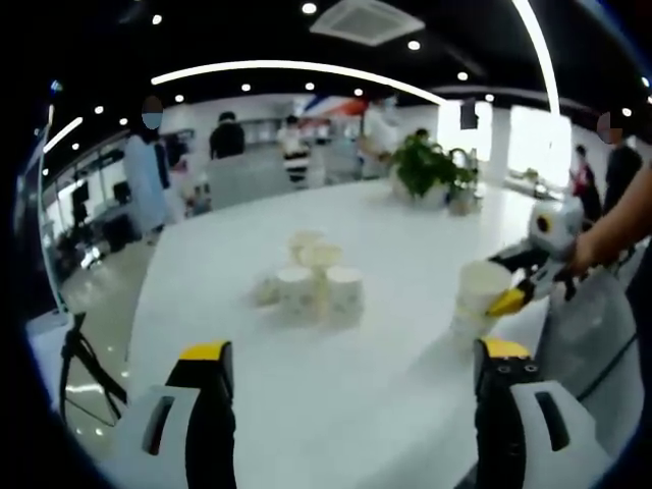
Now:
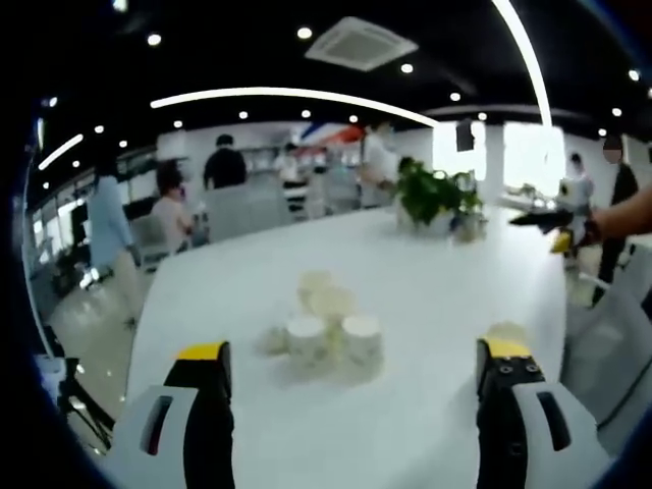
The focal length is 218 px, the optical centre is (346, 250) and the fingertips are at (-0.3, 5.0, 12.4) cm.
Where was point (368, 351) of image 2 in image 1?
[349, 298]
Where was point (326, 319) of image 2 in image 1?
[313, 270]
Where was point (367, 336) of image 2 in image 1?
[347, 282]
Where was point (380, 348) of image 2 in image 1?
[361, 296]
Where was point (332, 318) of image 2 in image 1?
[319, 269]
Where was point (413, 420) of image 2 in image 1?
[387, 364]
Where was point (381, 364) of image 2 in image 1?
[362, 313]
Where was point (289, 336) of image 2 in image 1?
[279, 283]
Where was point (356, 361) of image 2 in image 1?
[338, 307]
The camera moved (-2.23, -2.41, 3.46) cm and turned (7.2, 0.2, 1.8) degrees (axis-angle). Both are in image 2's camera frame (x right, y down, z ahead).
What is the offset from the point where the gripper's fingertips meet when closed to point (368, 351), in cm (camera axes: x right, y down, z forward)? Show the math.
Same point in image 1: (349, 298)
Lens distortion: too large to triangulate
Depth ~ 24.8 cm
Right of the camera ~ 2.7 cm
Down from the camera ~ 12.6 cm
Offset = (right, down, depth) - fingertips = (2.7, 12.6, 24.8) - (-0.3, 5.0, 12.4) = (3.0, 7.6, 12.4) cm
Is that point where the fingertips would close? no
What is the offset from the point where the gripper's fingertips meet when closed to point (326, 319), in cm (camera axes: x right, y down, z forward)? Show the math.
Same point in image 1: (313, 270)
Lens distortion: too large to triangulate
Depth ~ 27.7 cm
Right of the camera ~ -2.6 cm
Down from the camera ~ 9.1 cm
Offset = (right, down, depth) - fingertips = (-2.6, 9.1, 27.7) - (-0.3, 5.0, 12.4) = (-2.3, 4.1, 15.3) cm
Is that point where the fingertips would close? no
